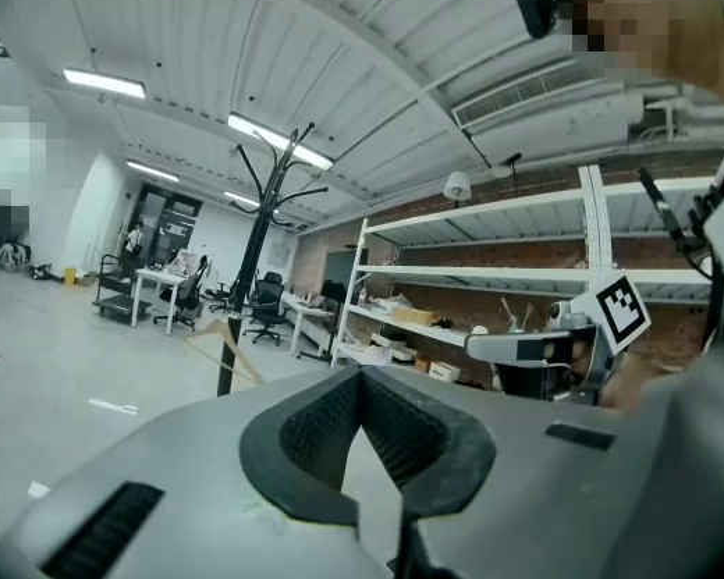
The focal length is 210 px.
Q1. At which pixel can you see a rack, and how far away, in metres?
A1. [248, 260], 0.66m

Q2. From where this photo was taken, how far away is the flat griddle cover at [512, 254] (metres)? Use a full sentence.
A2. No flat griddle cover in view, so I can't say.

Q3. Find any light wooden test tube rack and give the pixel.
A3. I don't see the light wooden test tube rack anywhere in the frame.

